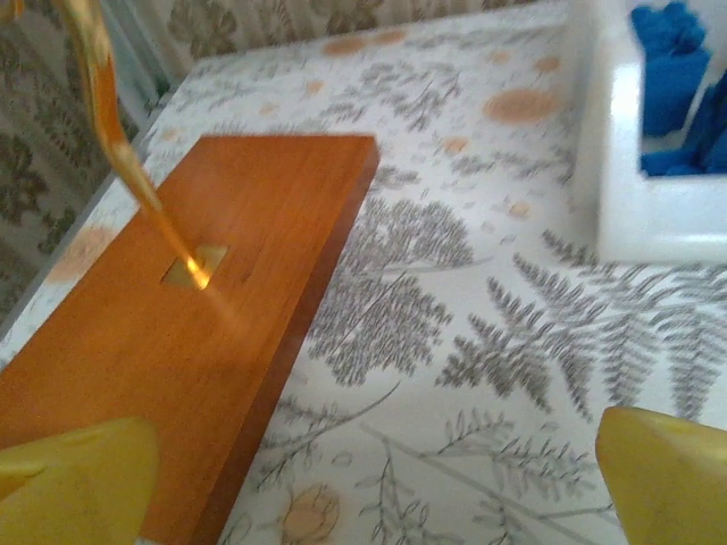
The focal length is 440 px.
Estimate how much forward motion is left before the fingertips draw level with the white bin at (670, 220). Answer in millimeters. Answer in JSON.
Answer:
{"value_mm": 74}
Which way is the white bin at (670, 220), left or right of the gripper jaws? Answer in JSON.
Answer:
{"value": "right"}
